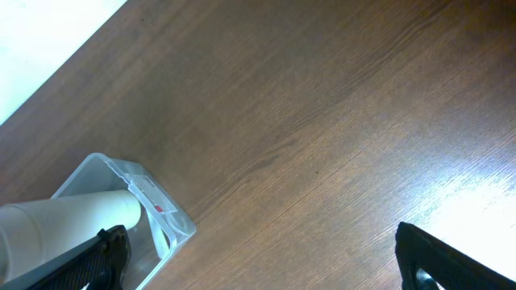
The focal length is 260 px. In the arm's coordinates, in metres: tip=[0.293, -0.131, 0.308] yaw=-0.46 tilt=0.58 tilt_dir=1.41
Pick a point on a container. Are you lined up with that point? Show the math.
Container: at (153, 233)
Going straight down, the gripper lands at: (294, 191)
Gap right in the picture ≈ -0.233 m
Gap up in the picture ≈ -0.073 m
Picture right, in the arm's axes = (cos(yaw), sin(yaw)) = (cos(-0.46), sin(-0.46)) = (0.896, -0.444)
Picture up, in the arm's axes = (-sin(yaw), cos(yaw)) = (0.444, 0.896)
Move = gap right × picture right + gap up × picture up = -0.233 × (0.896, -0.444) + (-0.073) × (0.444, 0.896) = (-0.241, 0.038) m
New position = tip + move = (0.293, -0.131) + (-0.241, 0.038) = (0.052, -0.093) m
Distance to move = √((-0.241)² + 0.038²) = 0.244 m
Lined up (within 0.02 m)? 0.244 ≥ 0.02, so no
